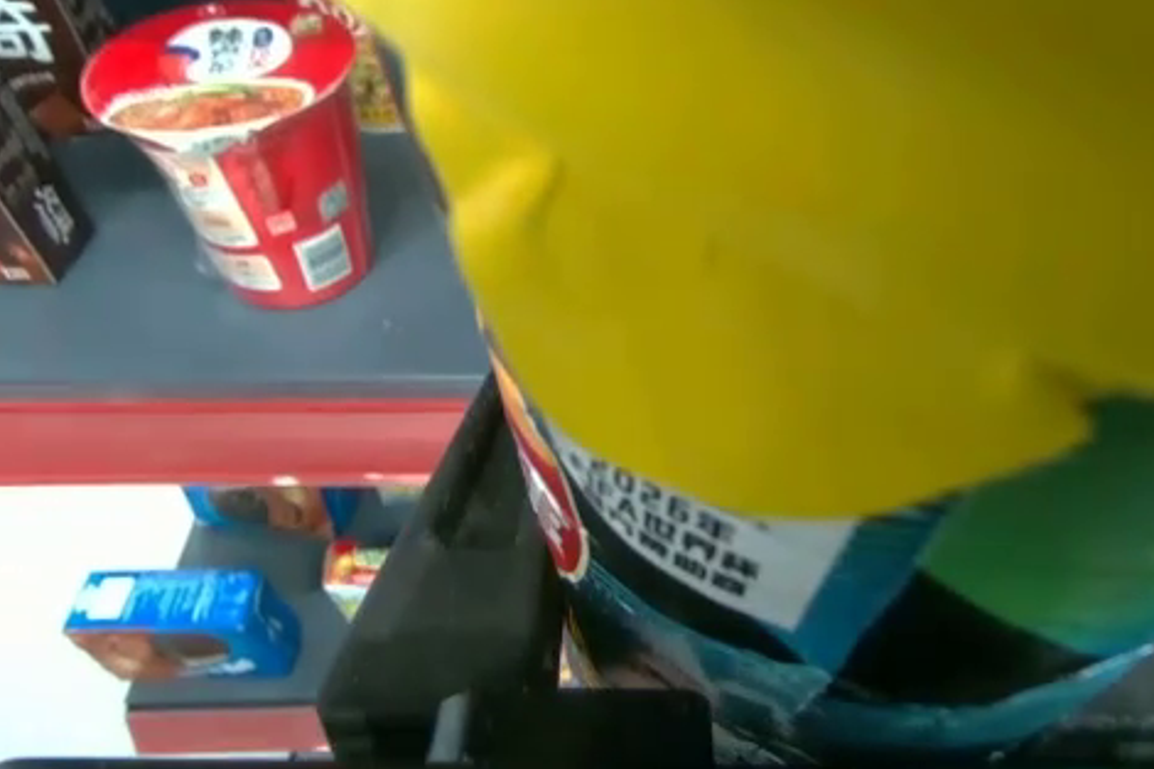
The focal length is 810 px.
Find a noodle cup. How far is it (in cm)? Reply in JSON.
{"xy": [214, 82], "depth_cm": 29.7}
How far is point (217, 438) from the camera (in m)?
0.338
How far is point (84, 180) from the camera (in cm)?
41.0
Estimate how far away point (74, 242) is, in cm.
37.2
